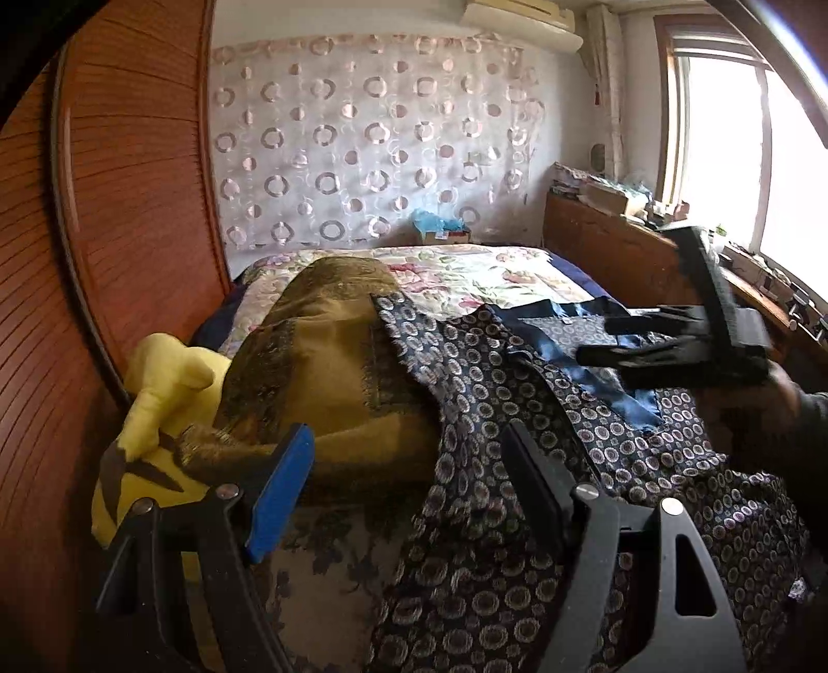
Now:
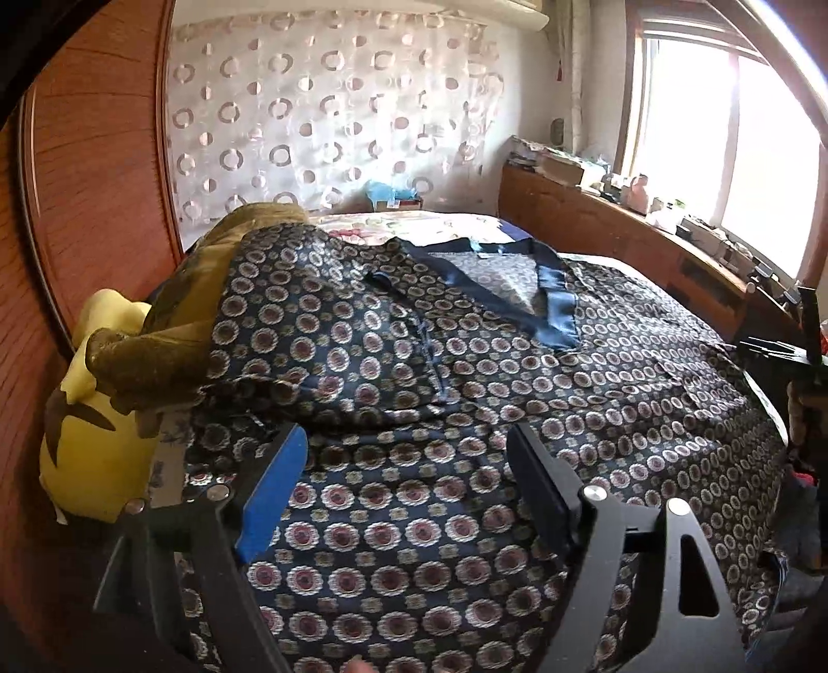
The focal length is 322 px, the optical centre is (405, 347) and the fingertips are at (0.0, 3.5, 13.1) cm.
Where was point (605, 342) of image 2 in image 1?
[681, 416]
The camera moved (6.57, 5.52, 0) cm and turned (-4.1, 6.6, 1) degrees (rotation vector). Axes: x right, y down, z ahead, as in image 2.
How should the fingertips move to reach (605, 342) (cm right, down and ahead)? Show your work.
Match in image 1: (681, 416)
Lens distortion: too large to triangulate
Depth by eye: about 28.3 cm
Right of the camera: about 20.6 cm
Down from the camera: about -0.5 cm
From the fingertips = (right, down, depth) - fingertips = (20.6, -0.5, 28.3) - (0.0, 3.5, 13.1) = (20.6, -4.0, 15.2) cm
If I closed now, would that point be between the fingertips? no
